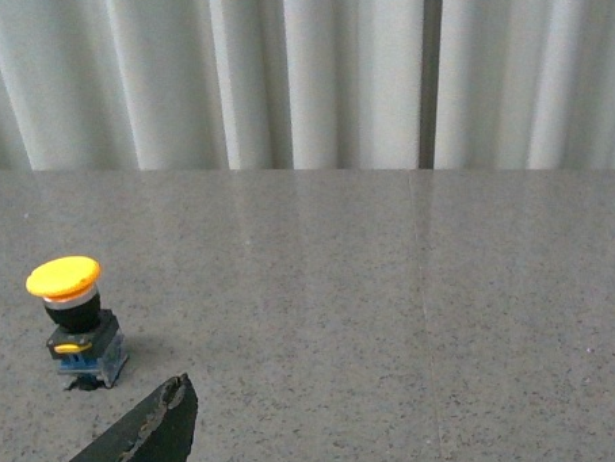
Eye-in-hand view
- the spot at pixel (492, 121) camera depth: 68.1 centimeters
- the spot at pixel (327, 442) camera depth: 29.2 centimeters
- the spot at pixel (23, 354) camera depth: 37.8 centimeters
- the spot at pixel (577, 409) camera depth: 30.1 centimeters
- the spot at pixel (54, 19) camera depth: 67.1 centimeters
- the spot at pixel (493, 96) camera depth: 66.8 centimeters
